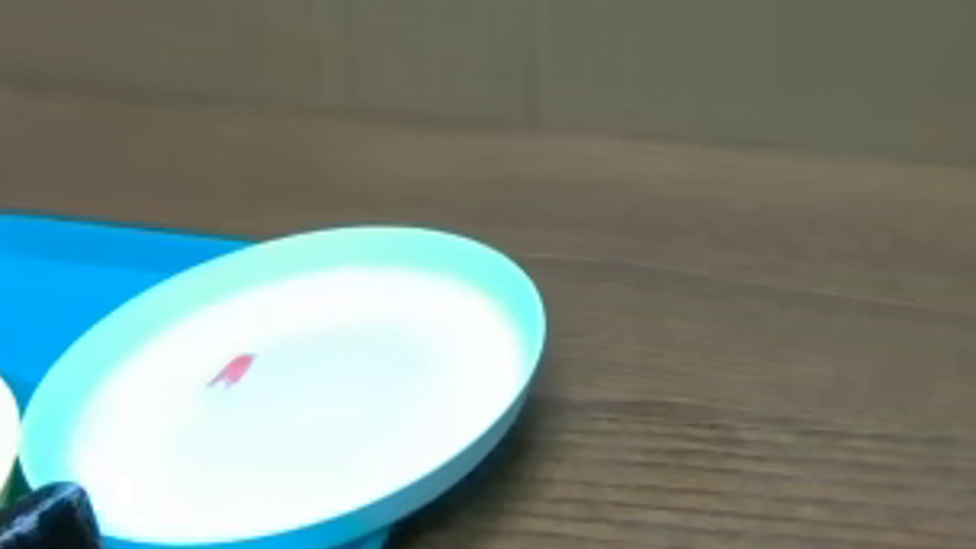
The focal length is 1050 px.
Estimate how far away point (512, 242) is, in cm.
52.7
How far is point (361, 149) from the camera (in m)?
0.632
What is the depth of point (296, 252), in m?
0.456
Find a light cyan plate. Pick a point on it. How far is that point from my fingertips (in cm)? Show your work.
Where the fingertips would meet: pixel (595, 542), depth ≈ 9.5 cm
Light cyan plate: pixel (290, 393), depth ≈ 39.8 cm
Ahead = object depth - fingertip depth = 39.8 - 9.5 = 30.3 cm
Right of the fingertips ≈ -11.7 cm
Down from the fingertips ≈ 5.4 cm
Distance = √(ahead² + right² + down²) = √(30.3² + (-11.7)² + 5.4²) = 32.9 cm
